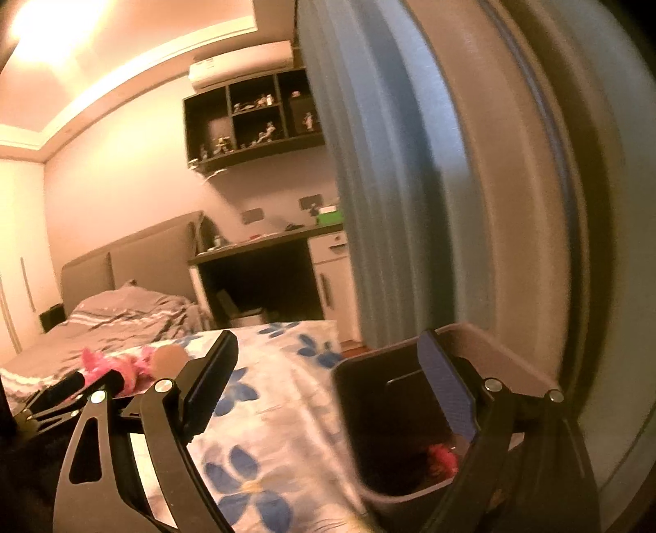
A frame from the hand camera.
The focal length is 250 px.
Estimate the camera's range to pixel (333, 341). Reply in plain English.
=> Looks like 498 millimetres.
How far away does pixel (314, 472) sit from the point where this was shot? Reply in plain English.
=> Pixel (314, 472) sits about 192 millimetres away.
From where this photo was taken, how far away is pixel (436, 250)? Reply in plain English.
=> The camera is 602 millimetres from pixel (436, 250).
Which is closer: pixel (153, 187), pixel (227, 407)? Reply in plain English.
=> Pixel (227, 407) is in front.
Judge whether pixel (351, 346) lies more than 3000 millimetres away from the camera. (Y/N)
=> N.
